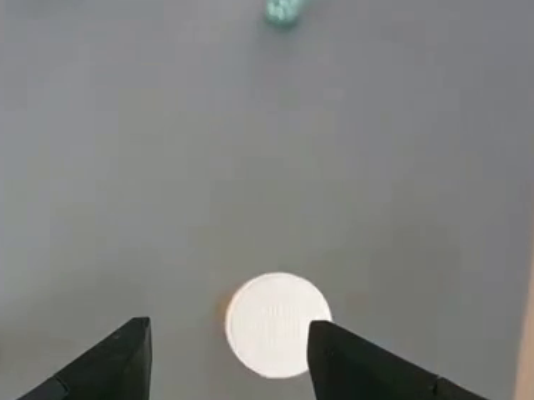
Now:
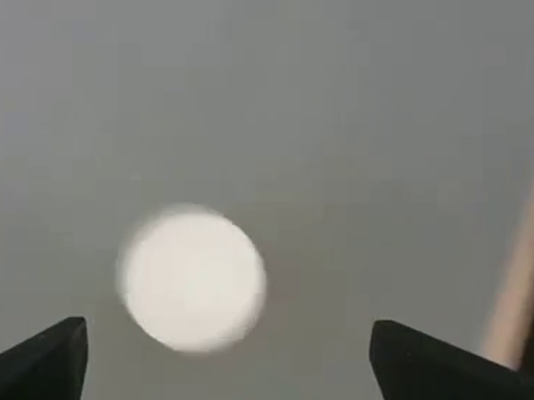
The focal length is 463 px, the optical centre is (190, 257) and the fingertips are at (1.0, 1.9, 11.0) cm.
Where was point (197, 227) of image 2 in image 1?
[278, 284]
